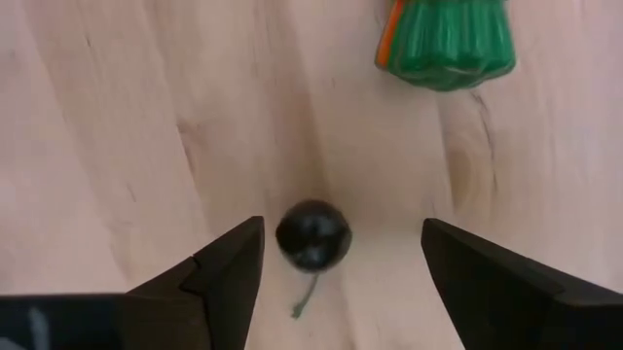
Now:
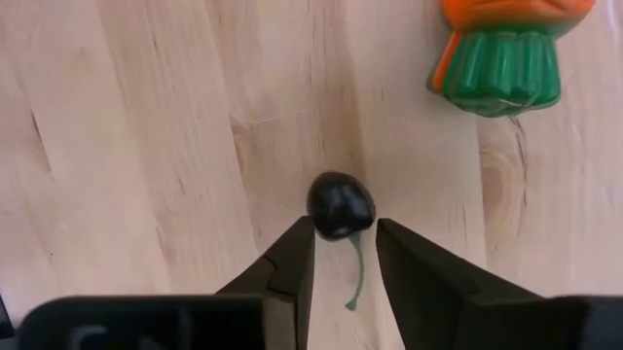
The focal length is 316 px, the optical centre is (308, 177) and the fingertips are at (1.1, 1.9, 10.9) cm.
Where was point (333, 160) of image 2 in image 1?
[288, 155]
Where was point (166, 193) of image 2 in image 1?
[117, 203]
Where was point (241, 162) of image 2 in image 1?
[192, 164]
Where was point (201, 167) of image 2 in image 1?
[150, 172]
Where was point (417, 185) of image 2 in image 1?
[380, 176]
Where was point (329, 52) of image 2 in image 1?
[273, 38]
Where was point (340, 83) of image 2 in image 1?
[289, 73]
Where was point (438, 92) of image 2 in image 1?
[386, 68]
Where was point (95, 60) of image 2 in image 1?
[25, 61]
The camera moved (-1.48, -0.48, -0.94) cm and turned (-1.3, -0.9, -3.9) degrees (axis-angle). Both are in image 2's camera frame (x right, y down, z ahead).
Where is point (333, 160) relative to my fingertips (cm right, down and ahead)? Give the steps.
In image 1: (288, 155)
Lens distortion: small
With the camera's turn undone = (288, 155) rotated by (1.3, 0.9, 3.9) degrees = (295, 147)
Parallax in x = 295 - 333 = -38 px
Pixels from centre = 295 - 308 = -13 px
Depth = (focal length × move right - pixels from centre × move ahead) / parallax = (316 × (-1.48) - (-13) × (-0.94)) / (-38) = (-467.68 - 12.22) / (-38) = -479.9 / (-38) = 12.6 cm
Right of the camera = (x - centre x) × depth / focal length = (333 - 308) × 12.6 / 316 = 1.0 cm
Down from the camera = (y - centre y) × depth / focal length = (160 - 177) × 12.6 / 316 = -0.7 cm
Offset = (right, down, depth) - fingertips = (1.0, -0.7, 12.6) - (1.1, 1.9, 10.9) = (-0.1, -2.6, 1.7) cm
If I closed now, would that point be between the fingertips? no
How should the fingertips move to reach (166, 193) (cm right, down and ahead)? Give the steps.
In image 1: (117, 203)
Lens distortion: small
With the camera's turn undone = (117, 203) rotated by (1.3, 0.9, 3.9) degrees = (123, 183)
Parallax in x = 123 - 166 = -43 px
Pixels from centre = 123 - 308 = -185 px
Depth = (focal length × move right - pixels from centre × move ahead) / parallax = (316 × (-1.48) - (-185) × (-0.94)) / (-43) = (-467.68 - 173.9) / (-43) = -641.58 / (-43) = 14.9 cm
Right of the camera = (x - centre x) × depth / focal length = (166 - 308) × 14.9 / 316 = -6.7 cm
Down from the camera = (y - centre y) × depth / focal length = (193 - 177) × 14.9 / 316 = 0.8 cm
Offset = (right, down, depth) - fingertips = (-6.7, 0.8, 14.9) - (1.1, 1.9, 10.9) = (-7.8, -1.1, 4.0) cm
If I closed now, would that point be between the fingertips? no
